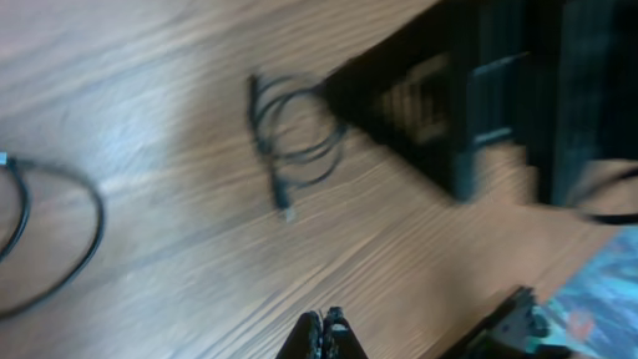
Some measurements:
1. Please tell me the depth of pixel [419, 152] as seen from the camera. (Unit: millimetres) Format: JSON
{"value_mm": 143}
2. Camera-to-pixel [208, 259] range, in millimetres? Format: JSON
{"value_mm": 384}
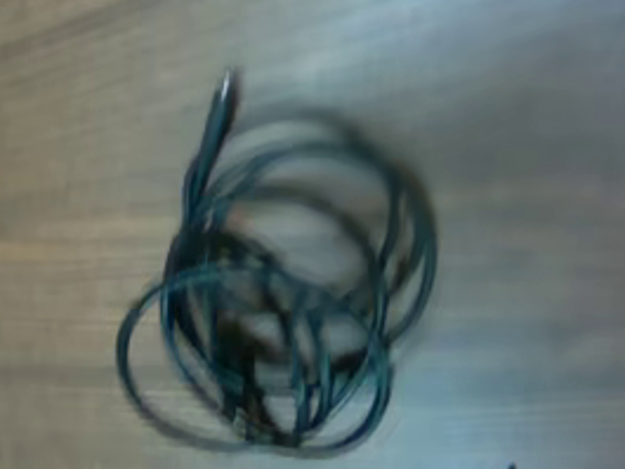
3. Please tell me the depth of pixel [279, 222] as seen from the camera. (Unit: millimetres) Format: JSON
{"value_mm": 331}
4. Camera-to-pixel [593, 177] range, in millimetres? Format: JSON
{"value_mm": 307}
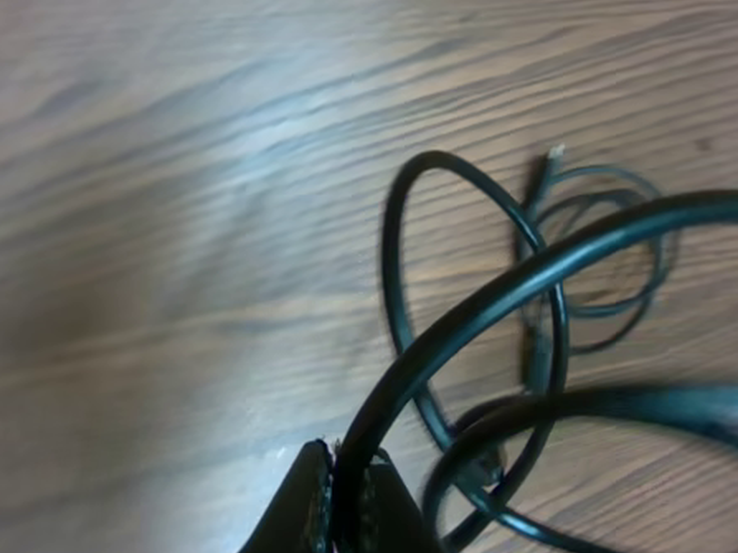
5. Please tell me the depth of pixel [142, 147] as seen from the camera. (Unit: millimetres) Format: JSON
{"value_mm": 251}
6. Camera-to-pixel [608, 119] range, in millimetres? Format: JSON
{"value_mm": 324}
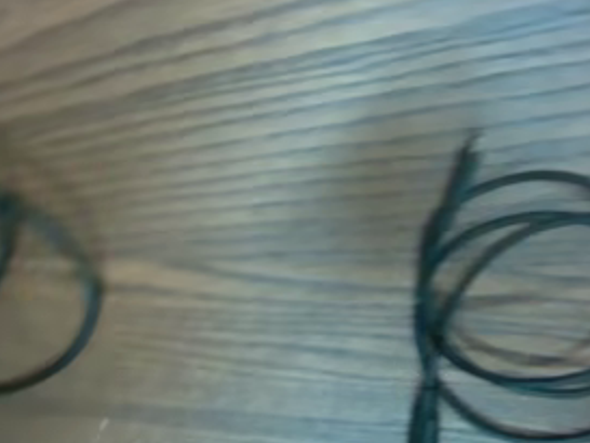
7. Please tell me the depth of pixel [195, 234] as seen from the camera. (Unit: millimetres) Format: JSON
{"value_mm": 320}
8. Camera-to-pixel [249, 225] range, in millimetres? Format: JSON
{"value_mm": 315}
